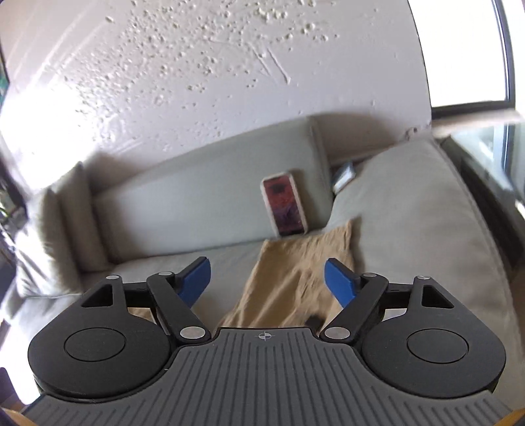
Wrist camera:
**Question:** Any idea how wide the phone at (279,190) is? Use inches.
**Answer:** 3 in

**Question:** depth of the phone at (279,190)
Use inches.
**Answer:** 24 in

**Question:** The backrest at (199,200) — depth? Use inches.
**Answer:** 28 in

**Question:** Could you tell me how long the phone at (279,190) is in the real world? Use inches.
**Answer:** 6 in

